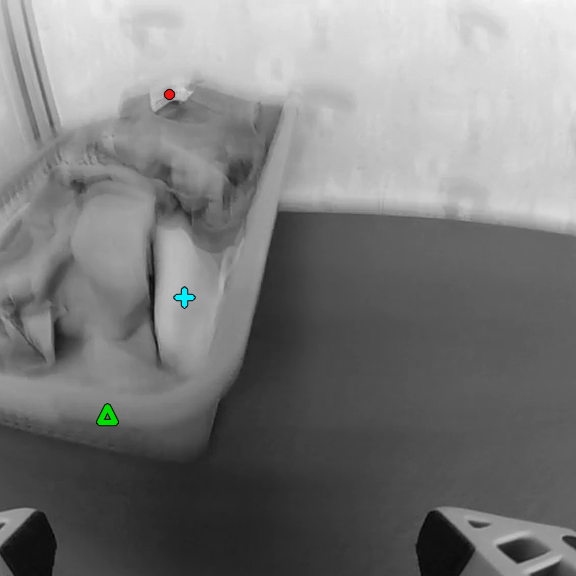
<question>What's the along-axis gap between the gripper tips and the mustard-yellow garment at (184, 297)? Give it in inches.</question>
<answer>6.2 in</answer>
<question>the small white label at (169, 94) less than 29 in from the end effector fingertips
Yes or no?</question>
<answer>Yes</answer>
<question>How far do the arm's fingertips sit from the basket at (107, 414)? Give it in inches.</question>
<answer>2.9 in</answer>
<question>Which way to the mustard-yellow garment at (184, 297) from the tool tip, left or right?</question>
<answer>Left</answer>
